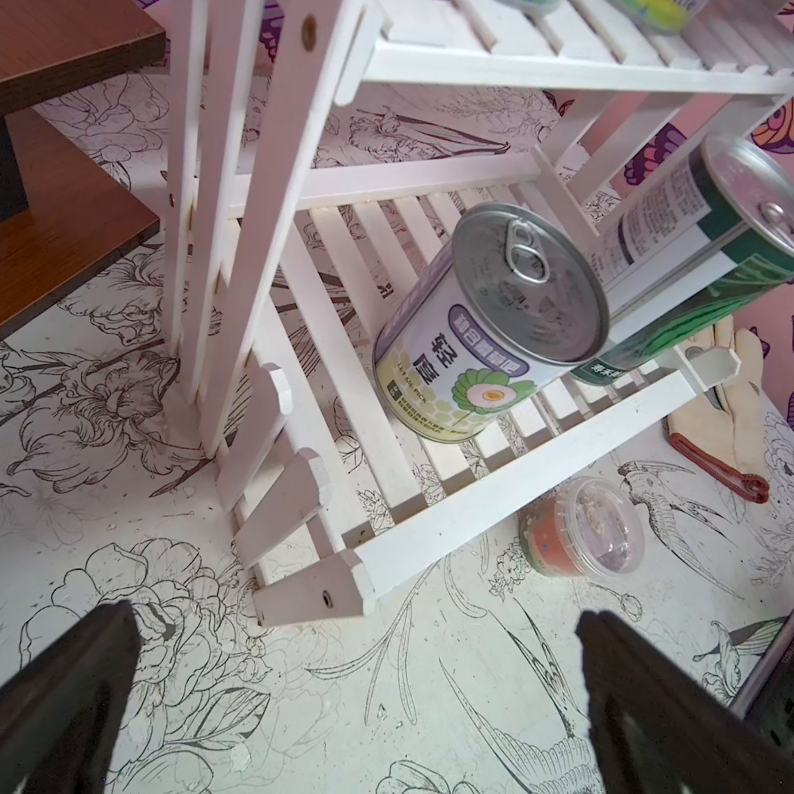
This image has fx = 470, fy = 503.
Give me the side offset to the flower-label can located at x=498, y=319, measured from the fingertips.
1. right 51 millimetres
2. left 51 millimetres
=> 1. right 51 millimetres
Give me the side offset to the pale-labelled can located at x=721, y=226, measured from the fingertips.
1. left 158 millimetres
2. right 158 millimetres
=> 2. right 158 millimetres
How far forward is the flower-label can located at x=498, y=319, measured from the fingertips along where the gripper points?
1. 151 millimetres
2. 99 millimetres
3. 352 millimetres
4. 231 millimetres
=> 2. 99 millimetres
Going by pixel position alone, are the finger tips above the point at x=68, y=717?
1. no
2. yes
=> 2. yes
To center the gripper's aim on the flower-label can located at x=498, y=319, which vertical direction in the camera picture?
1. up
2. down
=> 1. up
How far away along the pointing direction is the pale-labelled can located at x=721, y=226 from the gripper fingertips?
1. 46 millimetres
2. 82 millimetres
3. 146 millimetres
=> 3. 146 millimetres
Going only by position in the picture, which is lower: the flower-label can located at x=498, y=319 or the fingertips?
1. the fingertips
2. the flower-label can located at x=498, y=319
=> 1. the fingertips
